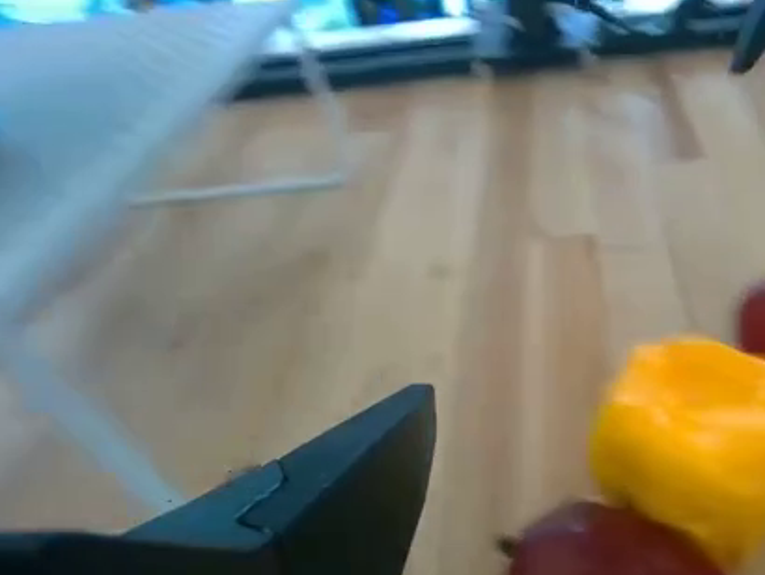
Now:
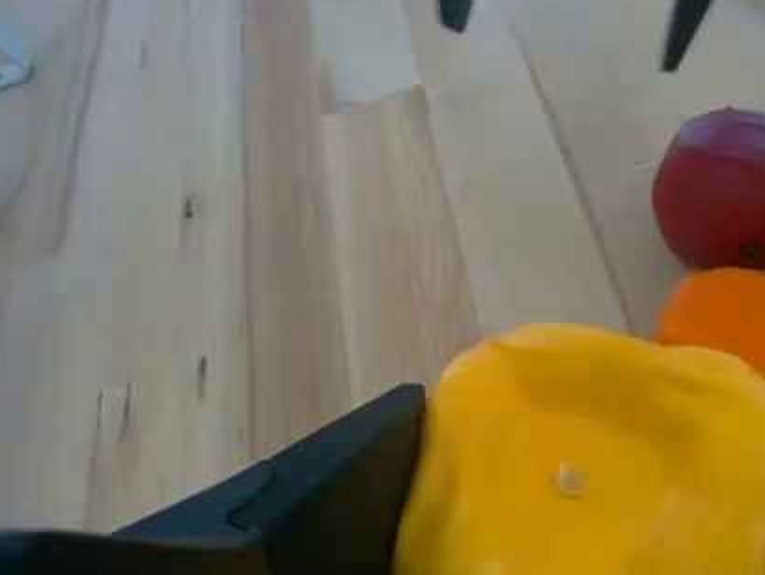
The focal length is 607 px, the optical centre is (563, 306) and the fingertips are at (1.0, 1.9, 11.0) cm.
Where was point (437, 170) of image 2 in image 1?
[598, 283]
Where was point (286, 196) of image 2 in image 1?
[501, 277]
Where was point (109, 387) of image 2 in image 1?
[375, 358]
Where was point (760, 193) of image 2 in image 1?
out of view
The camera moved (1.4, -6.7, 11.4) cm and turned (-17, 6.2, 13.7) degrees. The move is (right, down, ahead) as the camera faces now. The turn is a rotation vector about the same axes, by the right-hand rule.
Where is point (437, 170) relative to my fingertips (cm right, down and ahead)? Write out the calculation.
Match in image 1: (598, 283)
Lens distortion: small
Corrected for the turn = (598, 283) rotated by (17, -6.2, -13.7) degrees = (503, 96)
Shift in y = 96 − 170 = -74 px
Pixels from centre = 96 − 306 = -210 px
Depth = (focal length × move down − pixels from centre × move ahead) / shift = (607 × (-6.7) − (-210) × 11.4) / (-74) = (-4066.9 − (-2394)) / (-74) = -1672.9 / (-74) = 22.6 cm
Right of the camera = (x − centre x) × depth / focal length = (437 − 563) × 22.6 / 607 = -4.7 cm
Down from the camera = (y − centre y) × depth / focal length = (170 − 306) × 22.6 / 607 = -5.1 cm
From the fingertips = (right, down, depth) − fingertips = (-4.7, -5.1, 22.6) − (1.0, 1.9, 11.0) = (-5.7, -7.0, 11.6) cm
If I closed now, would that point be between the fingertips? no
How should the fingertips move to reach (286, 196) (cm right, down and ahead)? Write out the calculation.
Match in image 1: (501, 277)
Lens distortion: small
Corrected for the turn = (501, 277) rotated by (17, -6.2, -13.7) degrees = (400, 113)
Shift in x = 400 − 286 = 114 px
Pixels from centre = 400 − 563 = -163 px
Depth = (focal length × move right − pixels from centre × move ahead) / shift = (607 × 1.4 − (-163) × 11.4) / 114 = (849.8 − (-1858.2)) / 114 = 2708 / 114 = 23.8 cm
Right of the camera = (x − centre x) × depth / focal length = (286 − 563) × 23.8 / 607 = -10.9 cm
Down from the camera = (y − centre y) × depth / focal length = (196 − 306) × 23.8 / 607 = -4.3 cm
From the fingertips = (right, down, depth) − fingertips = (-10.9, -4.3, 23.8) − (1.0, 1.9, 11.0) = (-11.9, -6.2, 12.8) cm
If I closed now, would that point be between the fingertips? no
